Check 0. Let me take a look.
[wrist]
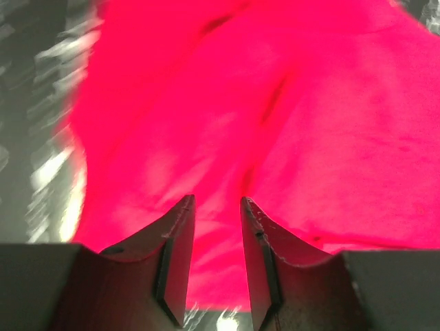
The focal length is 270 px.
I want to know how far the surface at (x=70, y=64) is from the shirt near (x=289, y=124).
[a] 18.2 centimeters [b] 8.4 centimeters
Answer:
a
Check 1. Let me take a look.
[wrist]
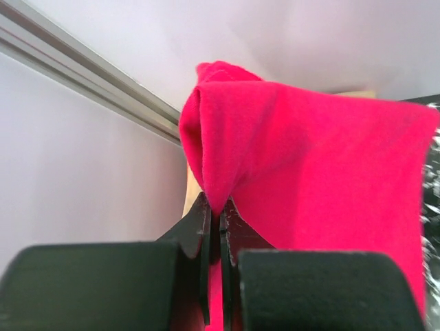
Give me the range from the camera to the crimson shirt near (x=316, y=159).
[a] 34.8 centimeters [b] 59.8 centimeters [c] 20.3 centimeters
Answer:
c
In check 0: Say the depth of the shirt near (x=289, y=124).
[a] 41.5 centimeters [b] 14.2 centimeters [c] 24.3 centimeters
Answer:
c
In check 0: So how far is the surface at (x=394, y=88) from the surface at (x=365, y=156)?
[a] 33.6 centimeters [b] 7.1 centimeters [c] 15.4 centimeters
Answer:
b
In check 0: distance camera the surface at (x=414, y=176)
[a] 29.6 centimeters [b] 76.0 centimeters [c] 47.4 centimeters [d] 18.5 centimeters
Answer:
a
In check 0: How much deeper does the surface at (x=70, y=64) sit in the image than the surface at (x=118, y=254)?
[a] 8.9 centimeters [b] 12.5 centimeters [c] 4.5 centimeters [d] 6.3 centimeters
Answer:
b
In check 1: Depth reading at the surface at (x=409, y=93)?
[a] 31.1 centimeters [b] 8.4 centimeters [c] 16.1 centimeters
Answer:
a
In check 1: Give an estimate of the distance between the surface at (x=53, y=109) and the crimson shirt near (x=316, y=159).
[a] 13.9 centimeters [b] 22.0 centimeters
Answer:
b
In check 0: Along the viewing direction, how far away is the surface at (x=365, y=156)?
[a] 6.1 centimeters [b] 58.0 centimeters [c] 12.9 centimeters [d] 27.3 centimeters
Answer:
d
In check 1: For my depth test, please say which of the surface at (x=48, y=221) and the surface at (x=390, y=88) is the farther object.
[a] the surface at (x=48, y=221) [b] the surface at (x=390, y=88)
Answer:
b
